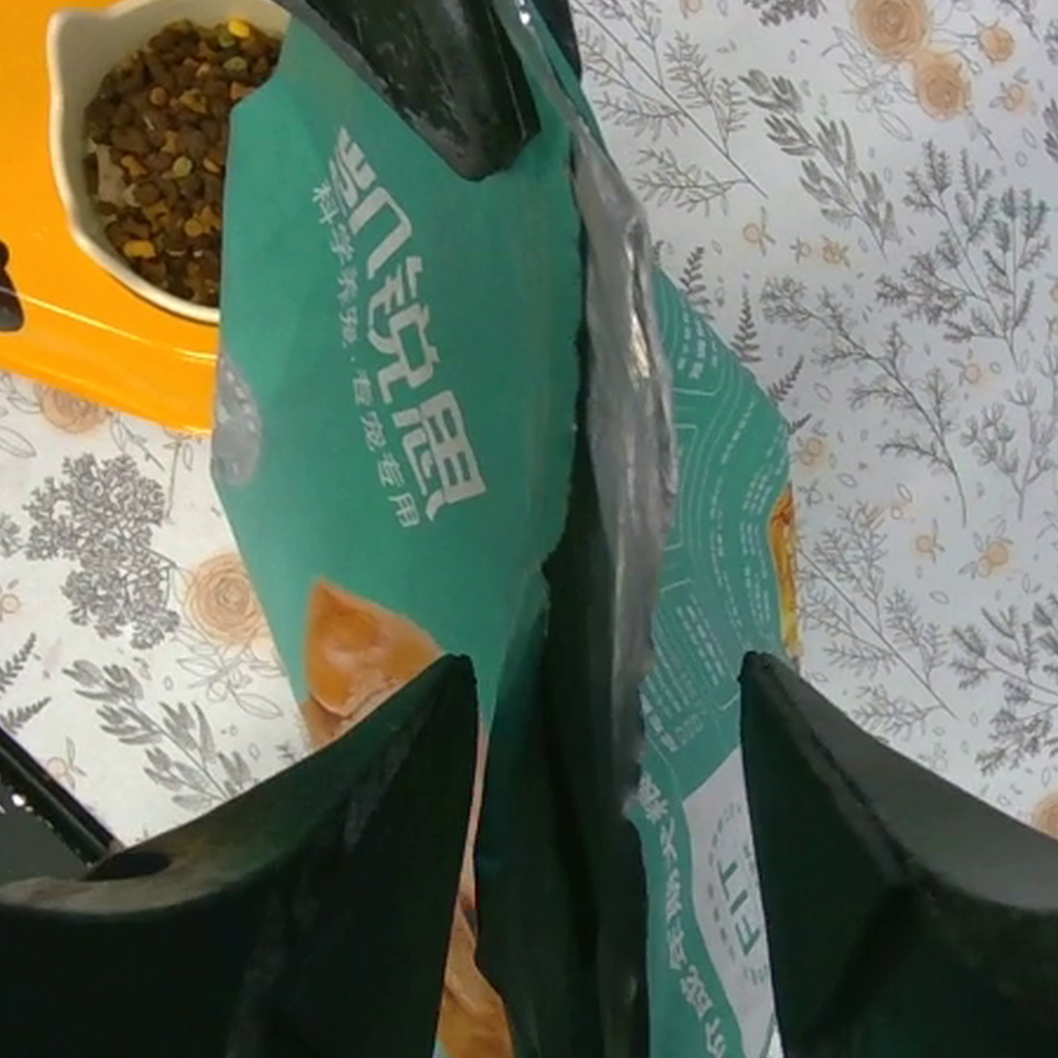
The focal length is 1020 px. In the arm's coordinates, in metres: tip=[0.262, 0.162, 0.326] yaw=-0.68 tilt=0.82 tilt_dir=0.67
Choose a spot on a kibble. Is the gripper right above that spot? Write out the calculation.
Kibble: pixel (156, 121)
Spot straight below the gripper: (606, 670)
Gap right in the image ≈ -0.113 m
Gap up in the image ≈ 0.161 m
Image right, in the arm's axes = (cos(yaw), sin(yaw)) = (cos(-0.68), sin(-0.68)) = (0.778, -0.629)
Image up, in the arm's axes = (-sin(yaw), cos(yaw)) = (0.629, 0.778)
Move = gap right * image right + gap up * image up = -0.113 * (0.778, -0.629) + 0.161 * (0.629, 0.778) = (0.013, 0.196) m
Target = tip + move = (0.262, 0.162) + (0.013, 0.196) = (0.275, 0.358) m
Length of the move = sqrt(0.013^2 + 0.196^2) = 0.196 m
Lined up (within 0.02 m)? 0.196 >= 0.02, so no
